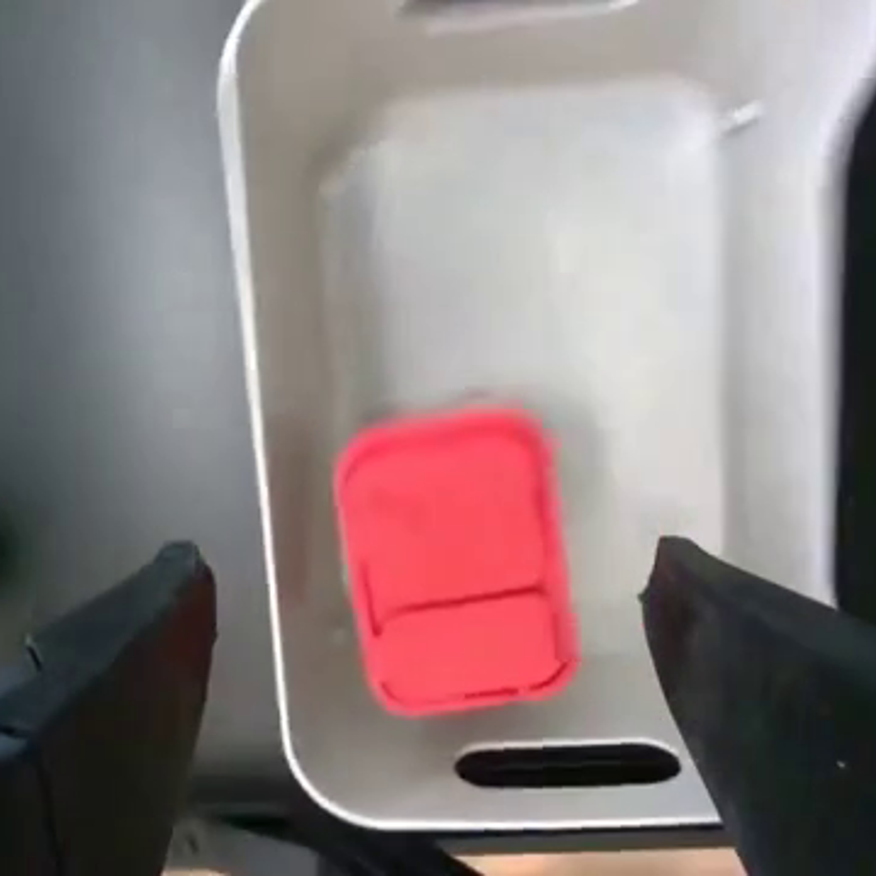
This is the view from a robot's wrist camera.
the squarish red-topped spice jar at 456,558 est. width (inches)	1.8
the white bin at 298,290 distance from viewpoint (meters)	0.240
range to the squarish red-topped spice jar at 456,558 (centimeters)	16.9
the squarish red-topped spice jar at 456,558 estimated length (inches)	2.6
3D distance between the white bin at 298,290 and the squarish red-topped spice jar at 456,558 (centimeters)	10.8
